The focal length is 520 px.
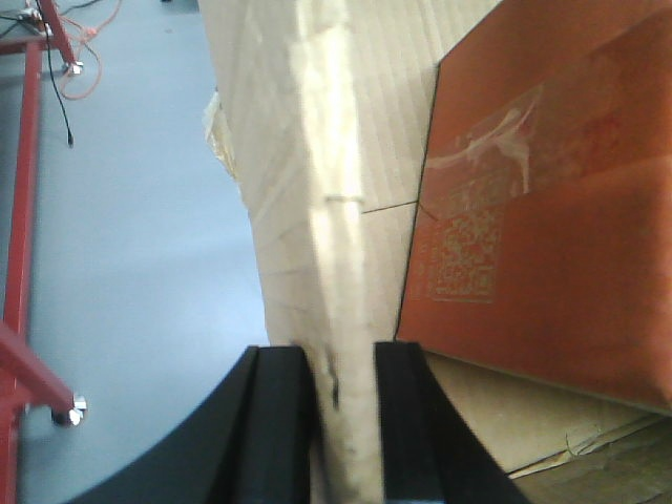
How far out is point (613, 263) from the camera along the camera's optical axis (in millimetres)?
169

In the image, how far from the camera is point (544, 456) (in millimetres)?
259

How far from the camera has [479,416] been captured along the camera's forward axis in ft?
0.84

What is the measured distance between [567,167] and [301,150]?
0.15 meters

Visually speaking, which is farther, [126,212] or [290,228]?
[126,212]

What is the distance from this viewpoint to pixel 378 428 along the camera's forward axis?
8.5 centimetres

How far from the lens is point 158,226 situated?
3.661 feet

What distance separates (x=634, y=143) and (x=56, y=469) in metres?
1.13

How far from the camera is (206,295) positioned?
108.0 cm

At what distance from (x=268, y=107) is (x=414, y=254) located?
17.8 cm

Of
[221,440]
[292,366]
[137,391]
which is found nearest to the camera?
[221,440]

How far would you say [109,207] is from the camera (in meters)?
1.12

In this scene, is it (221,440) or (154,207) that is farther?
(154,207)

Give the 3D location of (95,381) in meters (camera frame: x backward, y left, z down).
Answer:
(-1.031, 0.450, 0.299)

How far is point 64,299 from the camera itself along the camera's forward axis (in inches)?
41.90

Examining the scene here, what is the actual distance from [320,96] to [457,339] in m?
0.17

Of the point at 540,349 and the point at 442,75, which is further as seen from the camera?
the point at 442,75

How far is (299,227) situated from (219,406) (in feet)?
0.11

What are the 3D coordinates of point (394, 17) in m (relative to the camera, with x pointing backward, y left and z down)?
(-0.283, -0.038, -0.116)

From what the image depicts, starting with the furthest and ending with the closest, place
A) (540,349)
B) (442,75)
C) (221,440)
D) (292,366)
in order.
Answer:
(442,75) > (540,349) > (292,366) > (221,440)

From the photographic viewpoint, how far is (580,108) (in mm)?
203

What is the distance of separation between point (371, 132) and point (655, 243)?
152 millimetres

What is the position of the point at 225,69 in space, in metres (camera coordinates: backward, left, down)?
(-0.148, 0.028, -0.046)
